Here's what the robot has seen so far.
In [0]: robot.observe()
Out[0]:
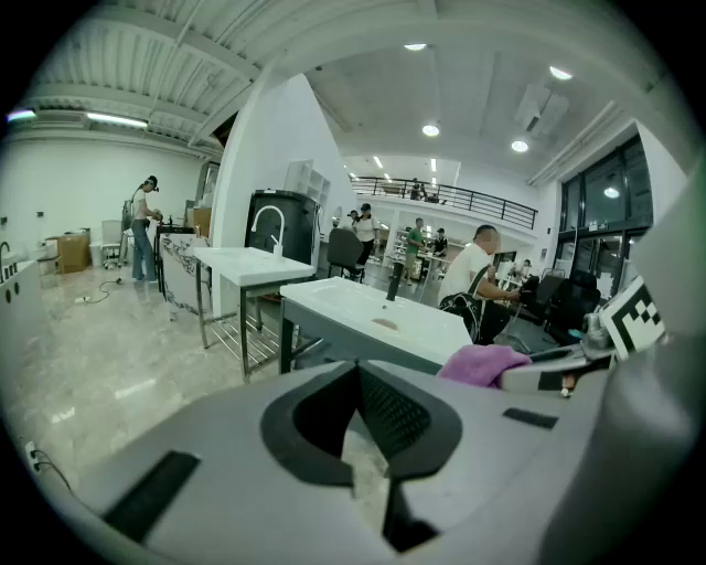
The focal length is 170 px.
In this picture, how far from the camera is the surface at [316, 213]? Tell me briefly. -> The surface at [316, 213] appears at a camera distance of 158.1cm.
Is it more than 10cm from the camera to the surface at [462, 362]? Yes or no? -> Yes
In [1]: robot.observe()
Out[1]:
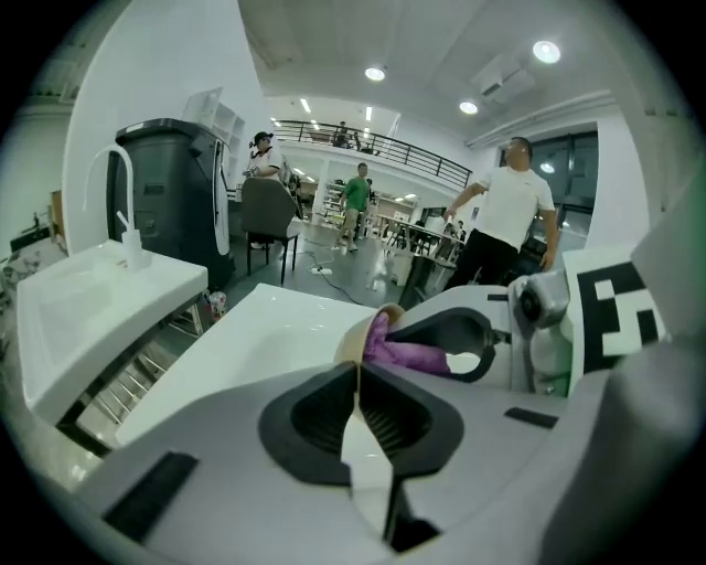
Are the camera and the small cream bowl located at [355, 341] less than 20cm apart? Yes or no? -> Yes
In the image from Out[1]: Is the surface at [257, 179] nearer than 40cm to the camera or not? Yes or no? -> No
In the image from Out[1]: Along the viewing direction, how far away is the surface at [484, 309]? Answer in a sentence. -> The range from the camera to the surface at [484, 309] is 9.5cm.
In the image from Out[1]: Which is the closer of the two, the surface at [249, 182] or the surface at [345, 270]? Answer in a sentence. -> Of the surface at [249, 182] and the surface at [345, 270], the lower depth value goes to the surface at [249, 182].
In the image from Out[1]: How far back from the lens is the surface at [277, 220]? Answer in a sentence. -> The distance between the camera and the surface at [277, 220] comes out to 106.6cm.
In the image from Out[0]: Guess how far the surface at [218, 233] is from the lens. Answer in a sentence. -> The surface at [218, 233] has a depth from the camera of 118.8cm.
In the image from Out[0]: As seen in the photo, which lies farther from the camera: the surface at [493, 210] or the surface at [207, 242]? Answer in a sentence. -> Of the surface at [493, 210] and the surface at [207, 242], the more distant from the viewpoint is the surface at [493, 210].
